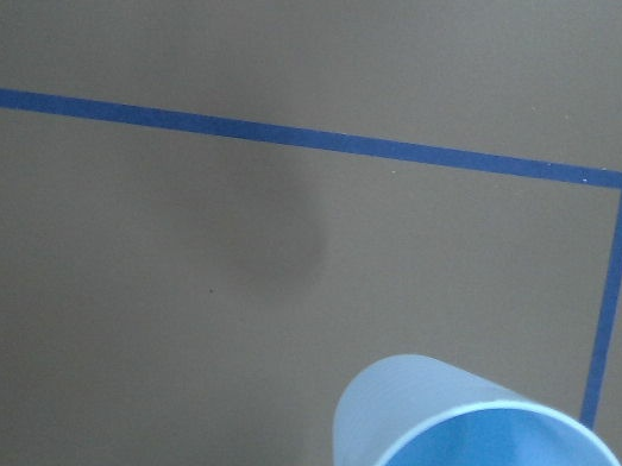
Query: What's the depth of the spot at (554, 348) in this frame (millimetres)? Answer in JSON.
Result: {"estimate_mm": 334}
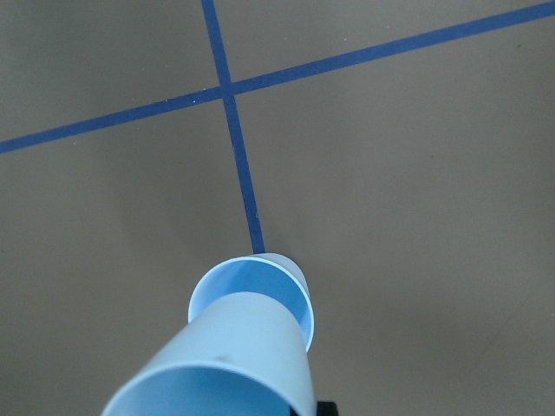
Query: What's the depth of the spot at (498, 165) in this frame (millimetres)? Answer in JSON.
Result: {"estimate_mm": 292}
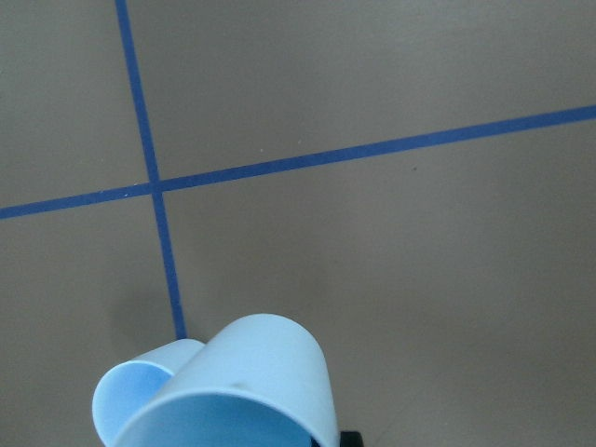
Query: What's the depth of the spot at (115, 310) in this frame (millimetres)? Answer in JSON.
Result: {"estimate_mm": 387}
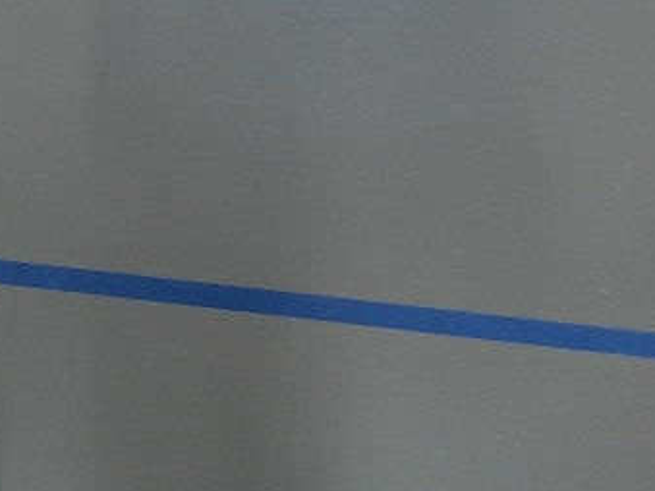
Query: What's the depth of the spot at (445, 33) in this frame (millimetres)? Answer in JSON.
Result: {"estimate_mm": 365}
